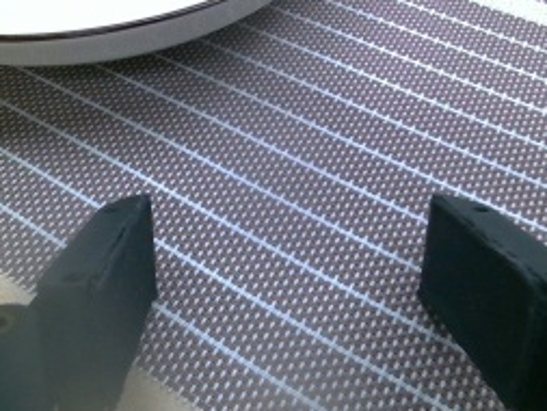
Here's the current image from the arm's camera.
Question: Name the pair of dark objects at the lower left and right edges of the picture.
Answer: gripper fingers

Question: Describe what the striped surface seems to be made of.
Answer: It seems to be made of a woven material.

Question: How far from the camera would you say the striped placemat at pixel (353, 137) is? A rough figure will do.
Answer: roughly 5 inches

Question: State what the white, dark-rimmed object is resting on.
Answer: It is resting on a striped placemat.

